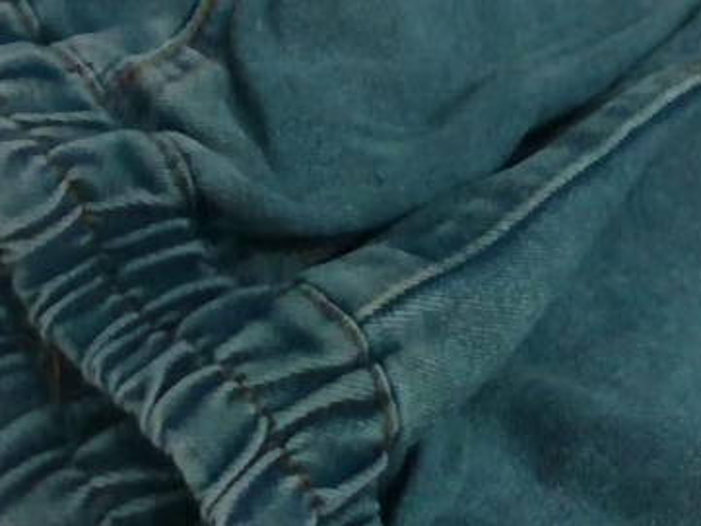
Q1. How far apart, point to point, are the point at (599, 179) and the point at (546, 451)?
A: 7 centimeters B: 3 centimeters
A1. A

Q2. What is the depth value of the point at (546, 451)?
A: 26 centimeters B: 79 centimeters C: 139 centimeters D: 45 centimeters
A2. A

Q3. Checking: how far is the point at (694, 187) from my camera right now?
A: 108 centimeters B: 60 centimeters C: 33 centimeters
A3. C

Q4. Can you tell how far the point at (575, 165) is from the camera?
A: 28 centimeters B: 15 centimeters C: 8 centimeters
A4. A

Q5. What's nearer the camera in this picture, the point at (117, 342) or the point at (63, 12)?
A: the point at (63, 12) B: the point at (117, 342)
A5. B

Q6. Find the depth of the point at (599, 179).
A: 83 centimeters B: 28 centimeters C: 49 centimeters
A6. B

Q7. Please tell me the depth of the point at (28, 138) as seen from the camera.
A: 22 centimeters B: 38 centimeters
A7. A

